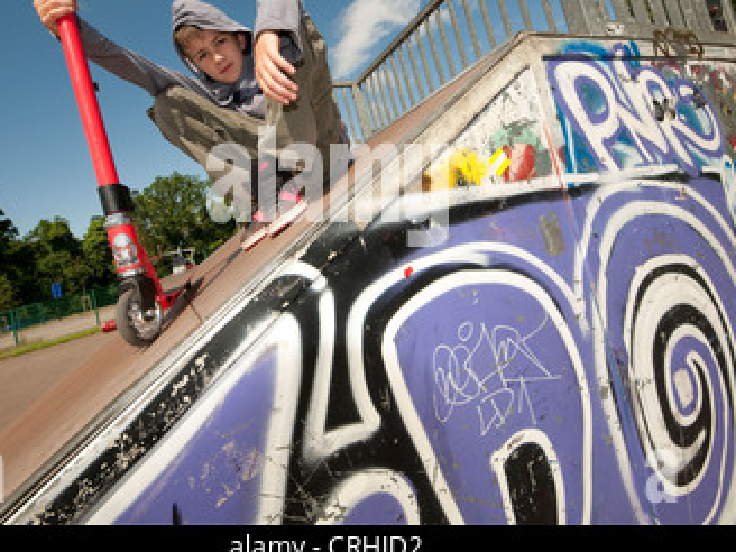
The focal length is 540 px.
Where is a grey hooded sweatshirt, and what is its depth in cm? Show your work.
Location: (207, 16)
Edges: (93, 61), (299, 34)
Apparent size = sqrt((299 - 93)^2 + (61 - 34)^2) = 208 px
Physical size ≈ 46.2 cm
Depth = focal length * physical size / apparent size = 540 * 46.2 / 208 = 119.9 cm
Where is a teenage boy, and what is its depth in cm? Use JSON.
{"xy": [236, 95], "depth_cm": 126.2}
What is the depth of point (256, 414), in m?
0.715
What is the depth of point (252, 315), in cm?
75.0
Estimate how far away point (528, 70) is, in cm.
95.3
